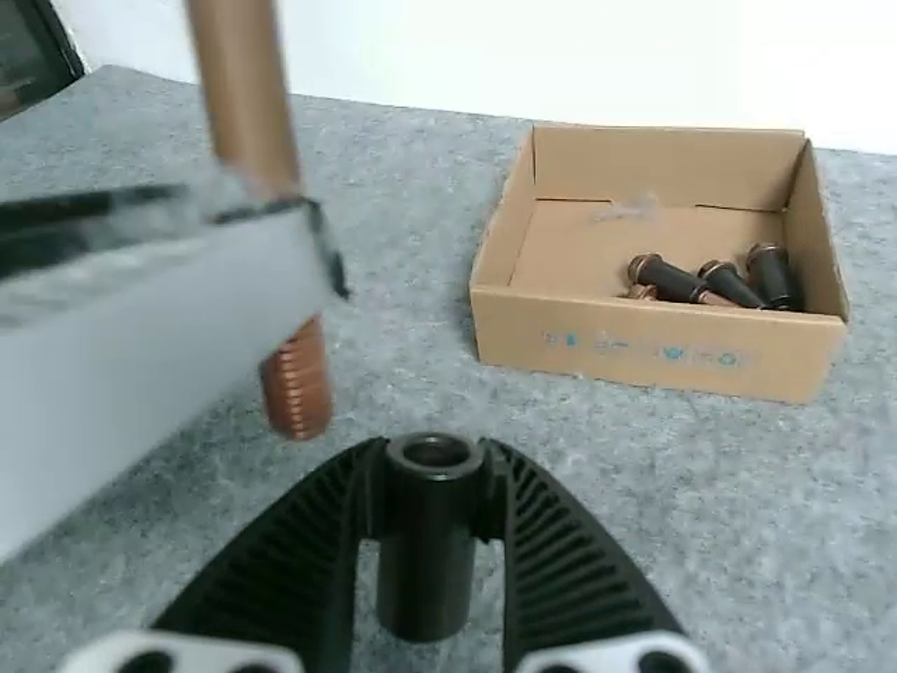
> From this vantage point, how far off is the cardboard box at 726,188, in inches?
The cardboard box at 726,188 sits about 14.3 inches away.
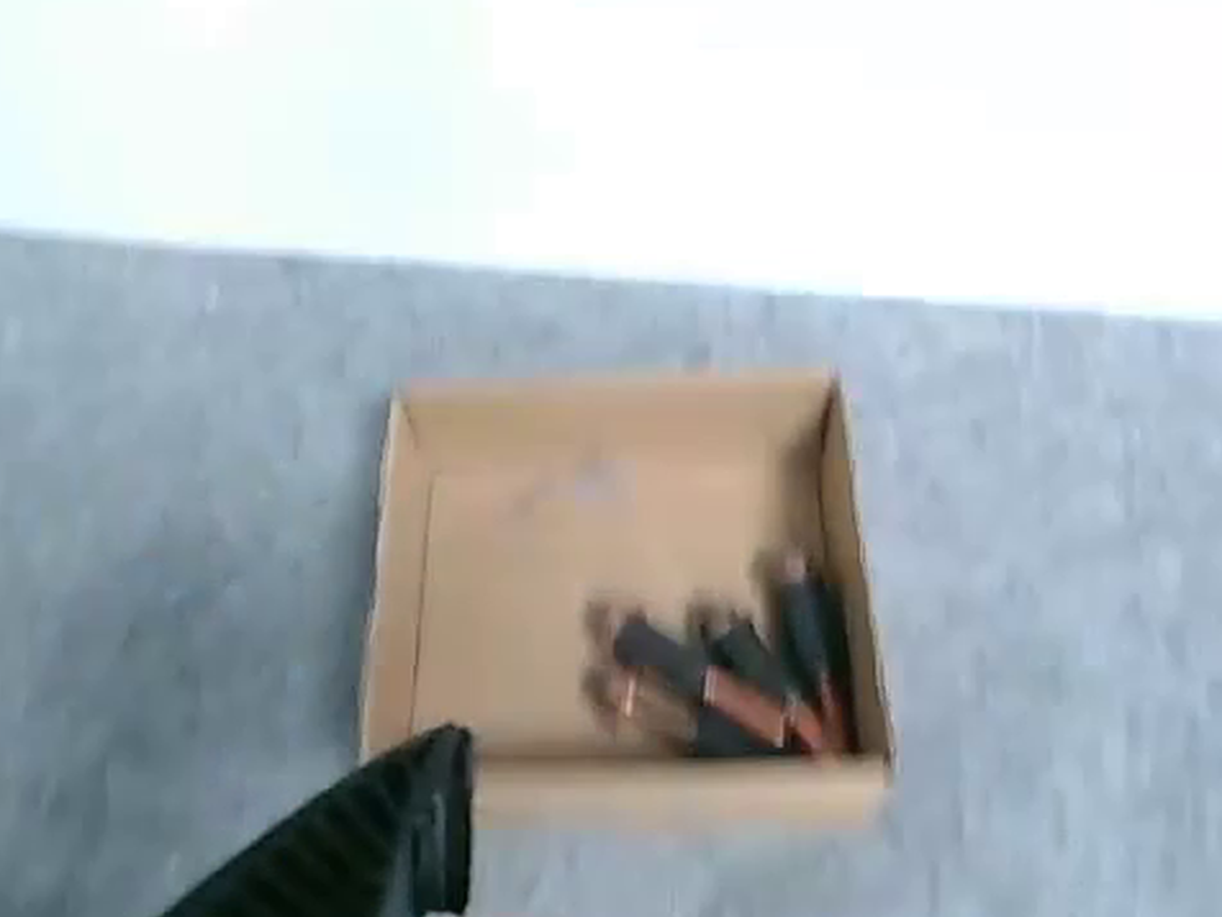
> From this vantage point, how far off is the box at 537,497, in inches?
The box at 537,497 sits about 17.0 inches away.
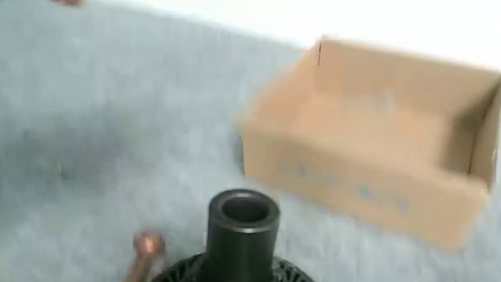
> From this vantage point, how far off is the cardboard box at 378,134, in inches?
The cardboard box at 378,134 sits about 12.8 inches away.
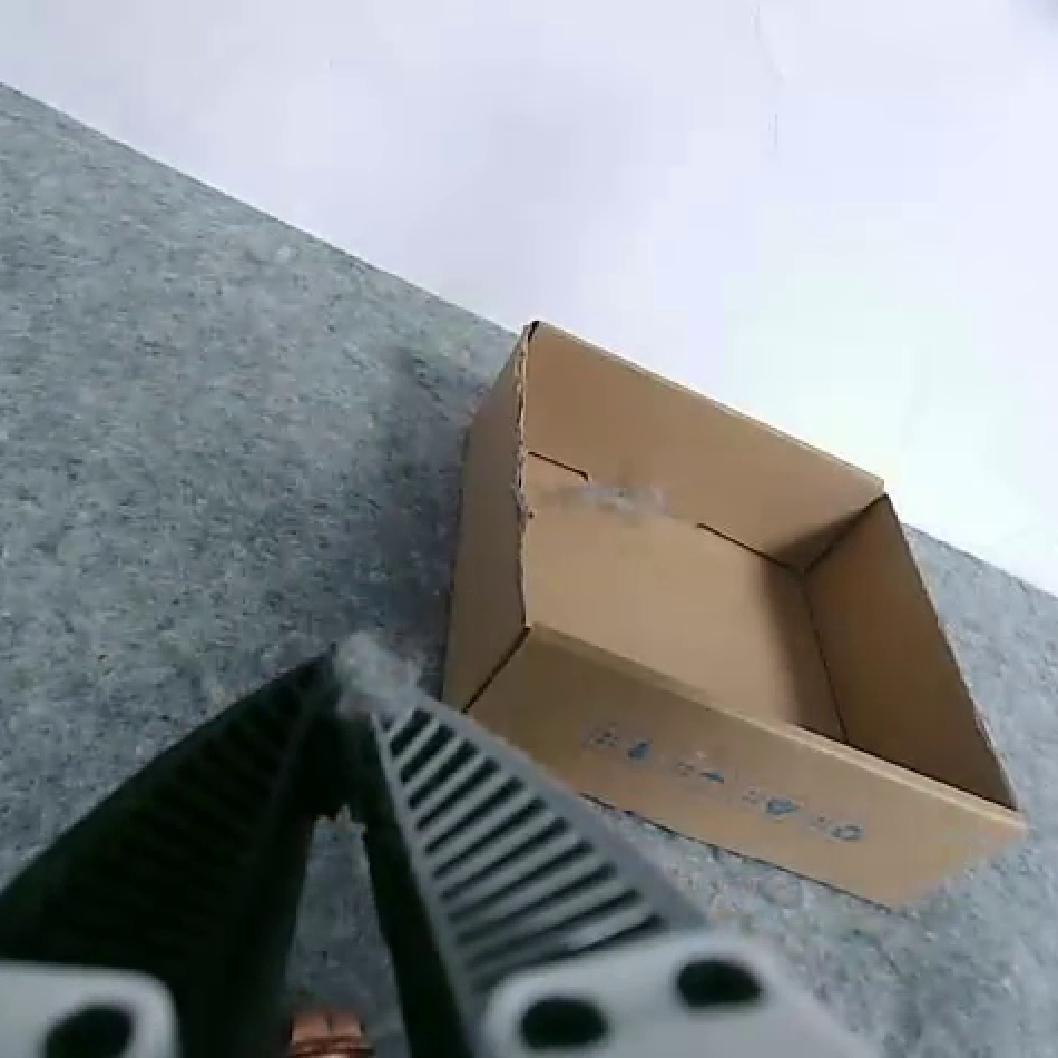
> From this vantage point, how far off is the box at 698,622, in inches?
The box at 698,622 sits about 13.9 inches away.
